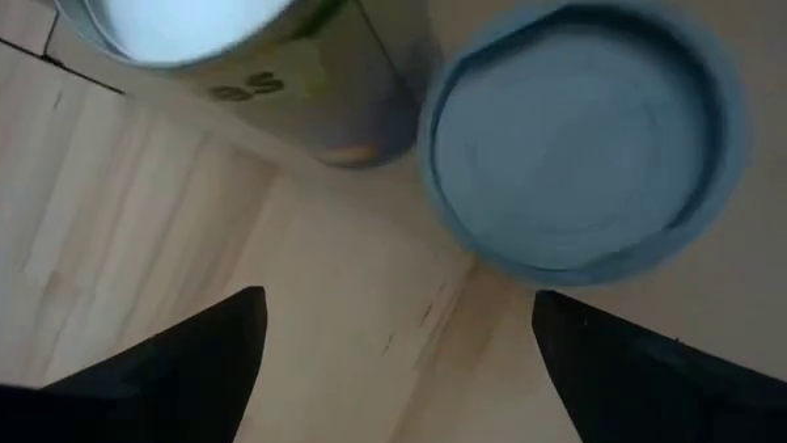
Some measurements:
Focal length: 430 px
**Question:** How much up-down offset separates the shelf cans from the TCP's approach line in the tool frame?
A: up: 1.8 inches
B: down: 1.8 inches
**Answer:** A

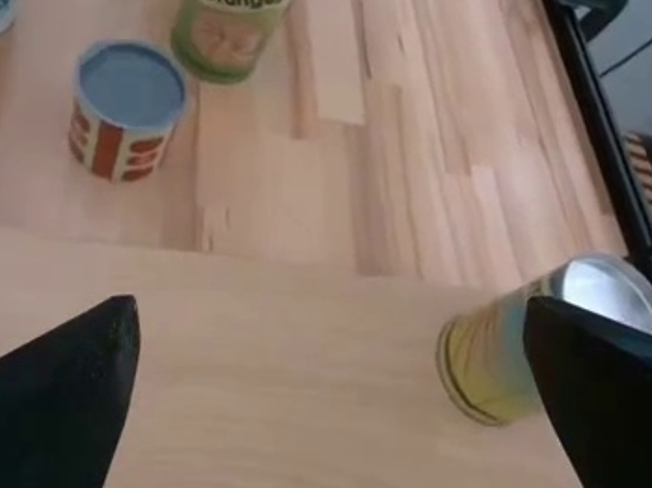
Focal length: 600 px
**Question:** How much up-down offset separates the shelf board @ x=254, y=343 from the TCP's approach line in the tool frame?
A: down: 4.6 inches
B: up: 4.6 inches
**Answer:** A

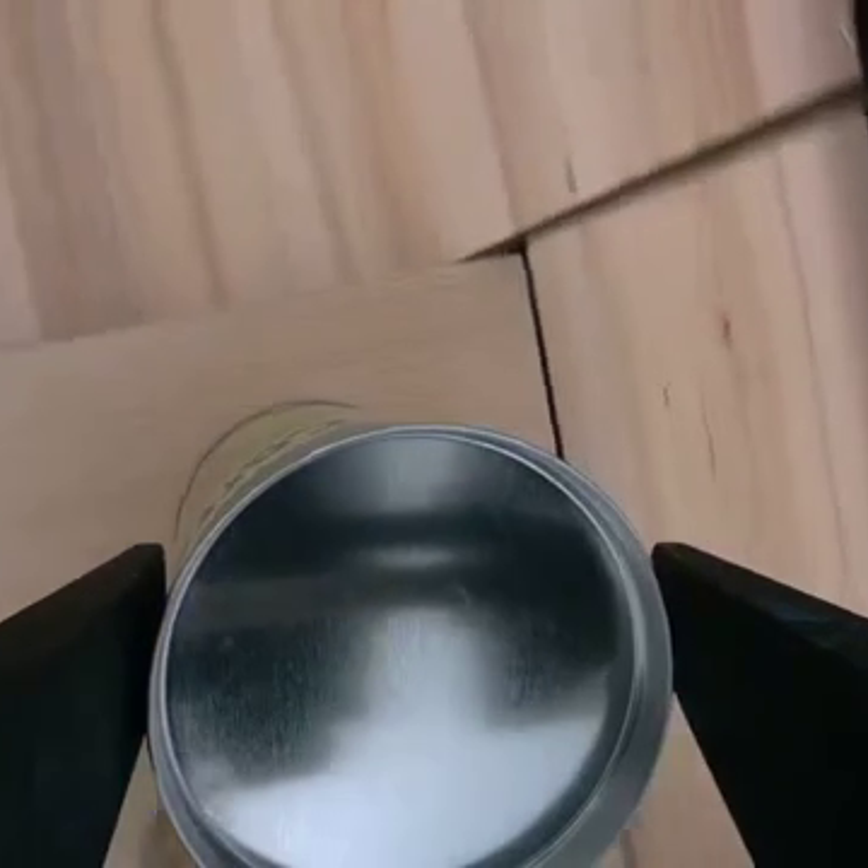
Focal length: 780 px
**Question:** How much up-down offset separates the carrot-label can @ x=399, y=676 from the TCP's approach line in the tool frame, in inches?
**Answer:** down: 0.4 inches

